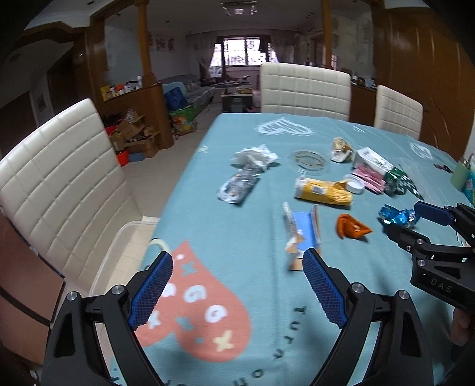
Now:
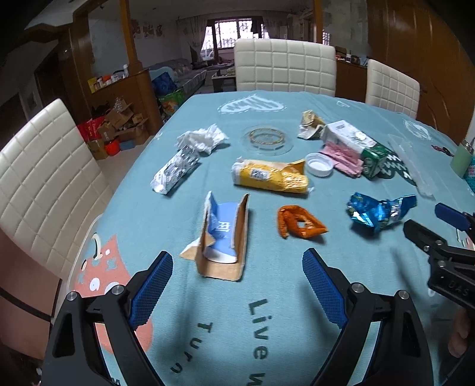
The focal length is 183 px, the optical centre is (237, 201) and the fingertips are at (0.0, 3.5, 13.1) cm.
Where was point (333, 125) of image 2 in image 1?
[361, 151]
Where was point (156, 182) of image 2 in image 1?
[225, 193]
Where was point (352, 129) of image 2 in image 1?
[375, 155]
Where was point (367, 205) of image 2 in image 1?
[393, 214]
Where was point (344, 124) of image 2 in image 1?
[368, 151]
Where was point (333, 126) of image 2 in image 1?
[361, 152]
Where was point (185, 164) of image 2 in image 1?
[252, 178]
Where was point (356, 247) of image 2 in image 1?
[388, 245]
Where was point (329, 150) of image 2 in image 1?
[358, 172]
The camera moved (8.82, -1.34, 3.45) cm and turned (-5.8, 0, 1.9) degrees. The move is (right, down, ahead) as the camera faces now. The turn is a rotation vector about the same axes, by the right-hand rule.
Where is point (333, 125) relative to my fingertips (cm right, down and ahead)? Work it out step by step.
In image 1: (361, 151)
Lens distortion: too large to triangulate
Depth by eye ~ 24.6 cm
Right of the camera ~ 15.4 cm
Down from the camera ~ -12.3 cm
From the fingertips = (right, down, depth) - fingertips = (15.4, -12.3, 24.6) - (0.0, 3.5, 13.1) = (15.4, -15.8, 11.5) cm
Is that point where the fingertips would close? no
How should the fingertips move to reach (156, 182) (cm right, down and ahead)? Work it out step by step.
In image 1: (225, 193)
Lens distortion: too large to triangulate
Depth by eye ~ 20.8 cm
Right of the camera ~ -9.9 cm
Down from the camera ~ -2.4 cm
From the fingertips = (right, down, depth) - fingertips = (-9.9, -2.4, 20.8) - (0.0, 3.5, 13.1) = (-9.9, -5.9, 7.7) cm
Is that point where the fingertips would close? no
